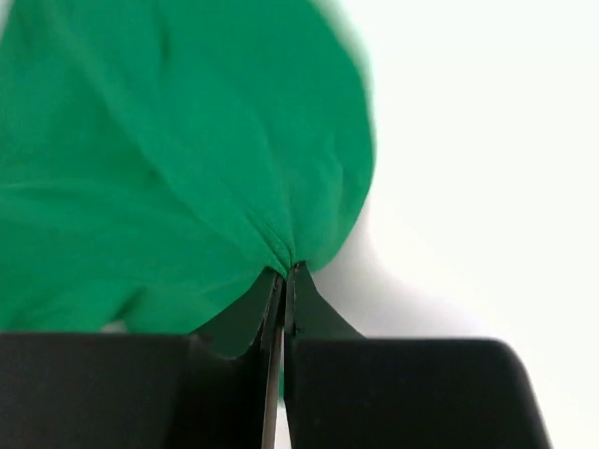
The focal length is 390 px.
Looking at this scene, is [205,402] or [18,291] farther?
[18,291]

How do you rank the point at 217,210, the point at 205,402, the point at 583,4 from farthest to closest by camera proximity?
the point at 583,4, the point at 217,210, the point at 205,402

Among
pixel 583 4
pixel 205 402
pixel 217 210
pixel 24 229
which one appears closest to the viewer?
pixel 205 402

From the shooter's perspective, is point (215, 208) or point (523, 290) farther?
point (523, 290)

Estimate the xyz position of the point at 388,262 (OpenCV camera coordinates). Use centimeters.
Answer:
(6.6, 2.8, 28.9)

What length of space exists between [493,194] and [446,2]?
140 mm

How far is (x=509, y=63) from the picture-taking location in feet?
0.89

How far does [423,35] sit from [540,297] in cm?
20.5

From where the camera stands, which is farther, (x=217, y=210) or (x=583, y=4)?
(x=583, y=4)

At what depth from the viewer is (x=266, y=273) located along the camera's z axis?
0.12 meters

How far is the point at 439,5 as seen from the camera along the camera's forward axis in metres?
0.28

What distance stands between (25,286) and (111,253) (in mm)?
63

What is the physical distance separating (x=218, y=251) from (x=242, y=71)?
0.350 feet

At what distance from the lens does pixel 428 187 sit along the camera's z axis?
0.28m

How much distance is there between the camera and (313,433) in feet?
0.10

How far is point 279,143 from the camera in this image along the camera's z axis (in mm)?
226

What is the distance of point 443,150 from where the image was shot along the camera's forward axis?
0.28 metres

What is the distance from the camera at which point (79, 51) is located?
0.780 feet

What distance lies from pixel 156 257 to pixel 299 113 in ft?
0.40

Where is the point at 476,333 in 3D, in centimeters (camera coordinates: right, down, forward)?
(12.9, 7.9, 28.3)

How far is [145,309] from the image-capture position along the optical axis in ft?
0.79

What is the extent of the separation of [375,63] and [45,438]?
295 millimetres

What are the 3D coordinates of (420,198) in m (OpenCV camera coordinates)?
(0.088, -0.019, 0.283)
